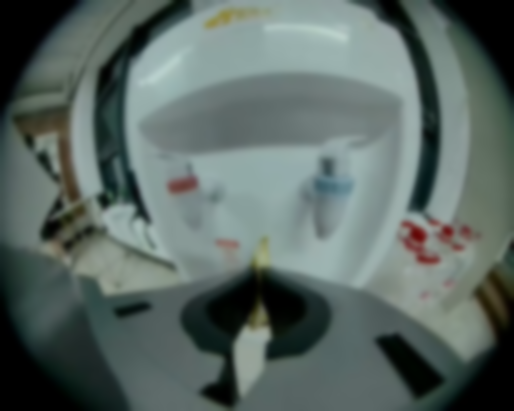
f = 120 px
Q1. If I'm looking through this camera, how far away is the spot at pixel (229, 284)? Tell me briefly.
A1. Depth: 0.078 metres.

